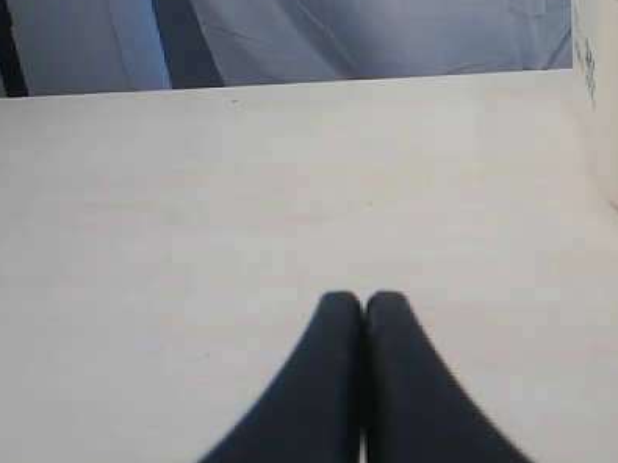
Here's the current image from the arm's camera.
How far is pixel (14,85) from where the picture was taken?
about 85.9 cm
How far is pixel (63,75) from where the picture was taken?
about 109.5 cm
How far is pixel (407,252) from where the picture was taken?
about 46.8 cm
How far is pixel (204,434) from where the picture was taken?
about 37.6 cm
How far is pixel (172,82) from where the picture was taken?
about 109.8 cm
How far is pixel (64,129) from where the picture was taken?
about 68.1 cm
